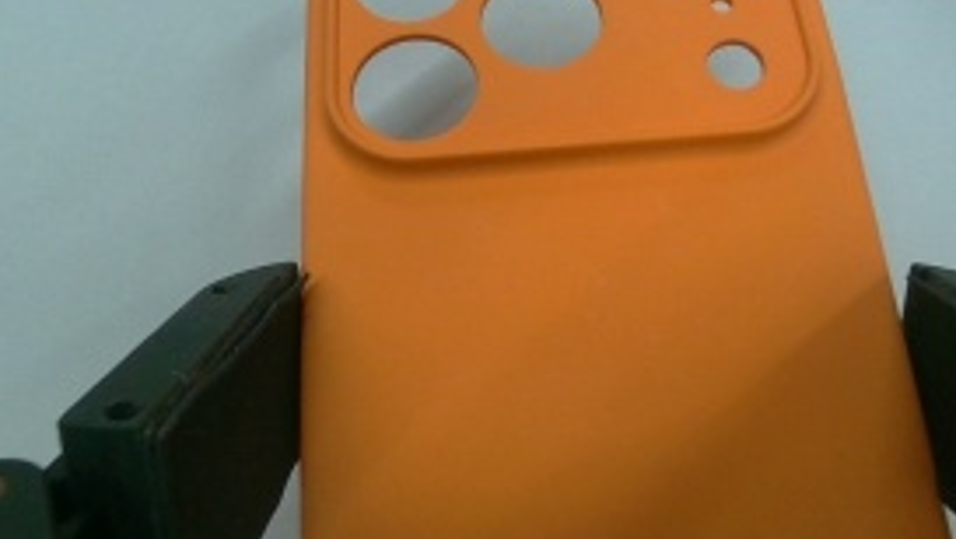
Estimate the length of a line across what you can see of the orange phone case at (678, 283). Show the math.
Real size ≈ 6.6 cm
Edges: (309, 283), (887, 283)
Size in pixels = 887 − 309 = 578 px
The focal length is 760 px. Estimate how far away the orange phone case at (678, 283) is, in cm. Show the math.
Distance from the camera = focal length × real size ÷ size in pixels = 760 × 6.6 ÷ 578 = 8.7 cm
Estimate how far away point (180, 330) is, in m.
0.074
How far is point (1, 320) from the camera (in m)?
0.133
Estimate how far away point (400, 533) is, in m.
0.078
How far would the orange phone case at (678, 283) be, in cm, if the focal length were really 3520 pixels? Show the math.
Distance from the camera = focal length × real size ÷ size in pixels = 3520 × 6.6 ÷ 578 = 40.2 cm
